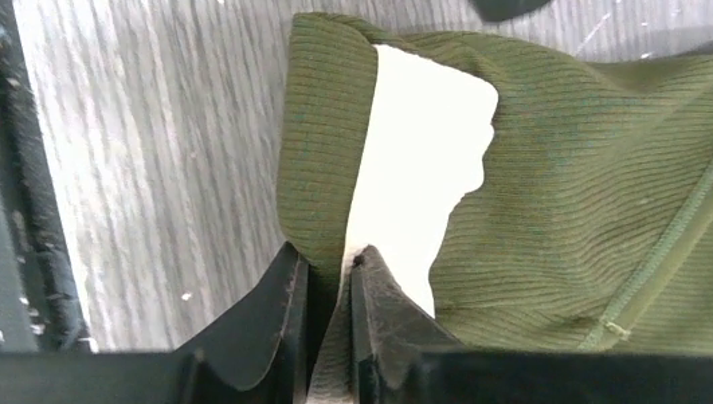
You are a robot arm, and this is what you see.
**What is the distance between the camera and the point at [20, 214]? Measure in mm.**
I'd estimate 137 mm.

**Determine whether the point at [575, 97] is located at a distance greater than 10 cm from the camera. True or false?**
true

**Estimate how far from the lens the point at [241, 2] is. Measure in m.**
It's roughly 0.144 m from the lens.

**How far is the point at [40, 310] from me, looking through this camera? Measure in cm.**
Its depth is about 14.1 cm.

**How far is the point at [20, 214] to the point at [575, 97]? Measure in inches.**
5.8 in or so.

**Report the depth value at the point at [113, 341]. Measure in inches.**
Maybe 5.7 in.

